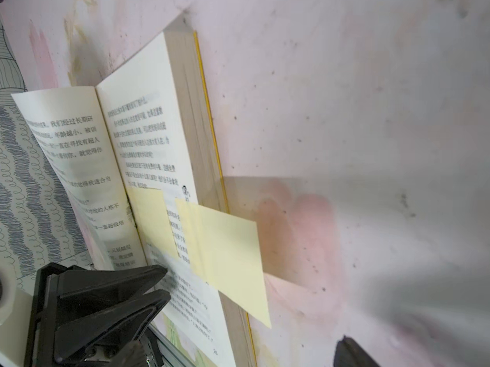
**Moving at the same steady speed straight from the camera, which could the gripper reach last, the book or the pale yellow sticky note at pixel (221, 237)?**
the book

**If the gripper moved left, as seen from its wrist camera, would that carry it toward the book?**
yes

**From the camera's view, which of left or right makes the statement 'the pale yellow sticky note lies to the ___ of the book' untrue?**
left

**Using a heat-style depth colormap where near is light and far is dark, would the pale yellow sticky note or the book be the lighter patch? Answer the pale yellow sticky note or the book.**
the pale yellow sticky note

